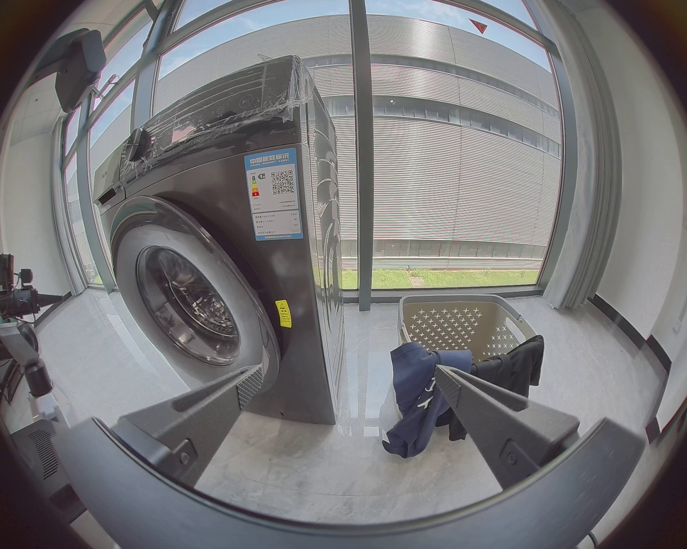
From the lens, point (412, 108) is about 713 mm away.
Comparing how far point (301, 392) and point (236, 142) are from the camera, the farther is point (301, 392).
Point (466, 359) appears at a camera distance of 318 mm.
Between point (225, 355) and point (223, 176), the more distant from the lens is point (225, 355).
